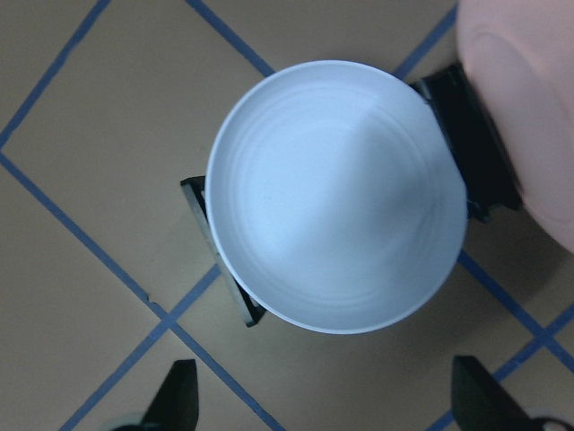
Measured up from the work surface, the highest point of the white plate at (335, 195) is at 64 millimeters.
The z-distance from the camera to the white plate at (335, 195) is 335 millimeters.
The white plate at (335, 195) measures 179 millimeters across.
